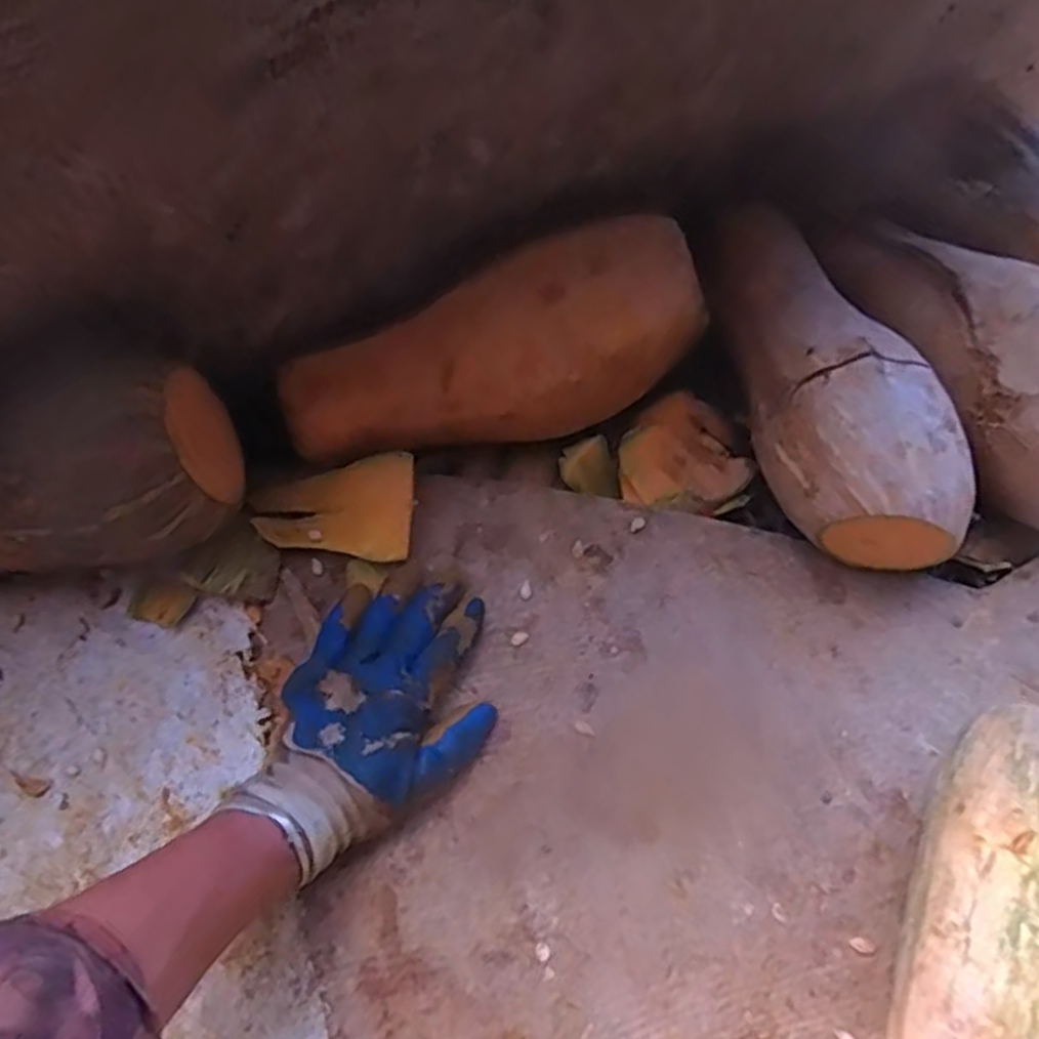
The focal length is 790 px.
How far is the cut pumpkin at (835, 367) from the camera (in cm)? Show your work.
Endpoints: (777, 211), (898, 571)
Real size ~ 24.8 cm
Size in pixels = sqrt((898 - 777)**2 + (571 - 211)**2) = 380 px
Distance = focal length * real size / size in pixels = 790 * 24.8 / 380 = 51.6 cm
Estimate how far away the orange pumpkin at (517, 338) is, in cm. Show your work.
Endpoints: (294, 447), (696, 274)
Real size ~ 29.2 cm
Size in pixels = sqrt((696 - 294)**2 + (447 - 274)**2) = 438 px
Distance = focal length * real size / size in pixels = 790 * 29.2 / 438 = 52.7 cm
